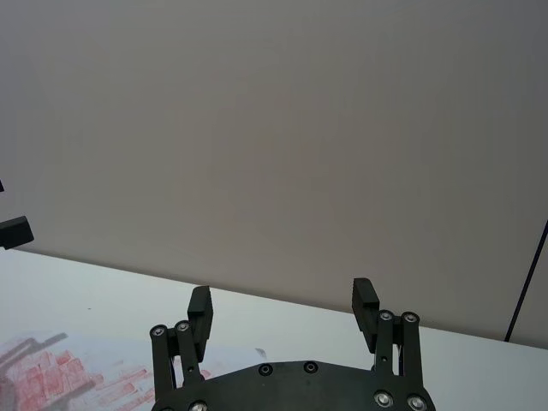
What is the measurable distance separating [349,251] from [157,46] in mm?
331

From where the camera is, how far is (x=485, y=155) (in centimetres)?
32.1

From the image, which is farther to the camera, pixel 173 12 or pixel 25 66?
pixel 25 66

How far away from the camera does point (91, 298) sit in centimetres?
44.2

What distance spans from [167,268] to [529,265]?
0.468 metres

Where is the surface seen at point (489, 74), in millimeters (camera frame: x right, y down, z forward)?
(191, -116, 295)

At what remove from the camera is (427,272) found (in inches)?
15.38

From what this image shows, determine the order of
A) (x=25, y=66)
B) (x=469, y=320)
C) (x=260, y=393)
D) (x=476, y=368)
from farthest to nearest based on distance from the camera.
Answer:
(x=25, y=66) → (x=469, y=320) → (x=476, y=368) → (x=260, y=393)

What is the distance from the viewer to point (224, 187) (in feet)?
1.423

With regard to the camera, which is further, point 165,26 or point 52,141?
point 52,141

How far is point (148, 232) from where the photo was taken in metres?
0.504

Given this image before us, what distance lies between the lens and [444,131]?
1.065 feet

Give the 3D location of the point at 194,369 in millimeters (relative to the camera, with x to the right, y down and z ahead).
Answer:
(-28, 58, 119)

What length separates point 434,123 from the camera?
32.5cm

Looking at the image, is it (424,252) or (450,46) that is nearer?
(450,46)

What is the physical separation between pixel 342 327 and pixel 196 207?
244 millimetres

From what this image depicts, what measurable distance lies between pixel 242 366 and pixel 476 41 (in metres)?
0.381

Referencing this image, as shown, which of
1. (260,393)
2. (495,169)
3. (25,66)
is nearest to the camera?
(260,393)

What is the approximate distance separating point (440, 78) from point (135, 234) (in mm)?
448

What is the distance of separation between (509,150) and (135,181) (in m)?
0.449

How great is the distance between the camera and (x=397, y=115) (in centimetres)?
33.3

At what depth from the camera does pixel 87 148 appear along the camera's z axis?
0.481 metres

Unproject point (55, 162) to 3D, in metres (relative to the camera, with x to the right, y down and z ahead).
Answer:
(-0.331, -0.066, 0.507)
